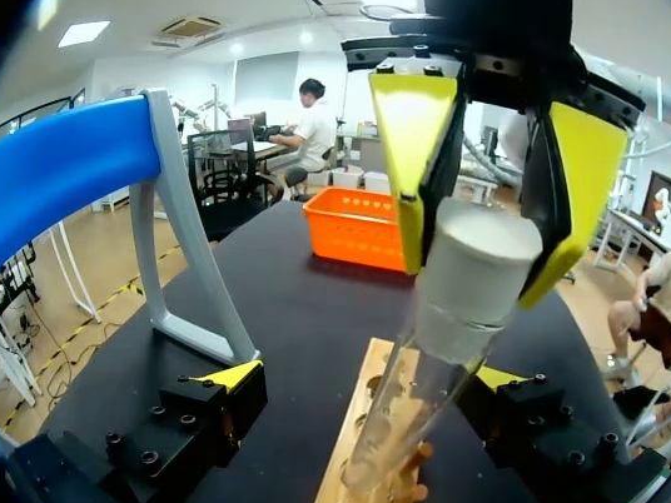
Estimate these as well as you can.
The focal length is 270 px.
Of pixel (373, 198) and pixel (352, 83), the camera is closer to pixel (373, 198).
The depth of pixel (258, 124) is 16.8 feet.
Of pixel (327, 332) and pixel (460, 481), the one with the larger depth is pixel (327, 332).
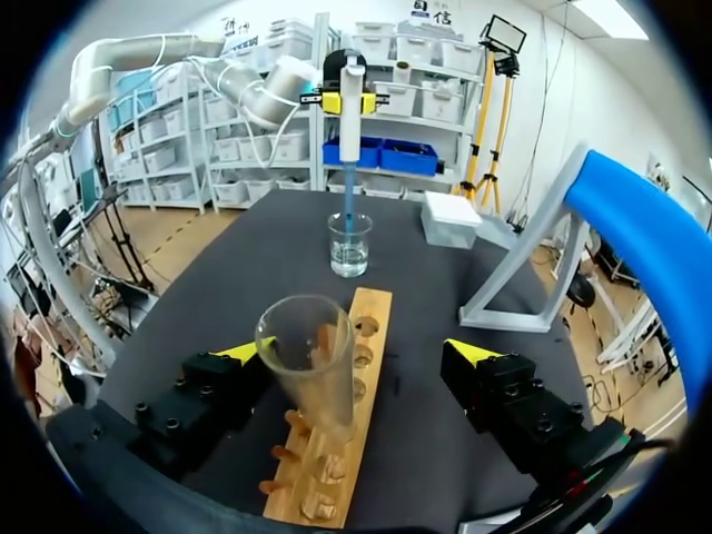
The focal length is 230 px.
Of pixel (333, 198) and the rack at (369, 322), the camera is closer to the rack at (369, 322).
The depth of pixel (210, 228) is 6.3 feet.
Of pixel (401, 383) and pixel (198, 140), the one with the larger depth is pixel (198, 140).
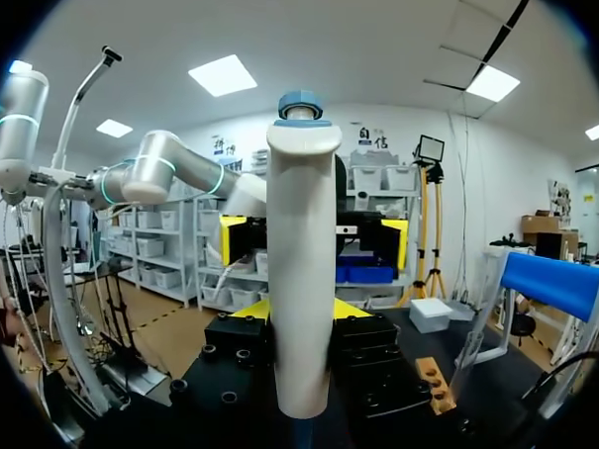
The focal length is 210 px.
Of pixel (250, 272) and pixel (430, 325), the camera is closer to pixel (430, 325).
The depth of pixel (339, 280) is 5.9 feet.
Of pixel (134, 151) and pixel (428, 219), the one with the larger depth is pixel (134, 151).
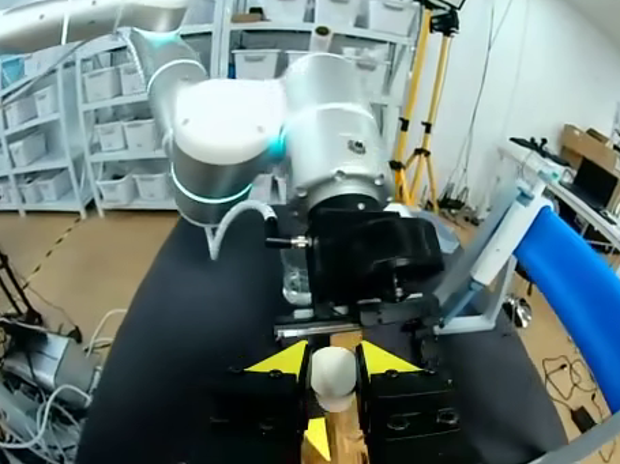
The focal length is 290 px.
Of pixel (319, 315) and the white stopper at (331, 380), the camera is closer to the white stopper at (331, 380).
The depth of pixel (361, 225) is 0.5 feet.
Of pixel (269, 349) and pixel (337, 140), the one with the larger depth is pixel (269, 349).
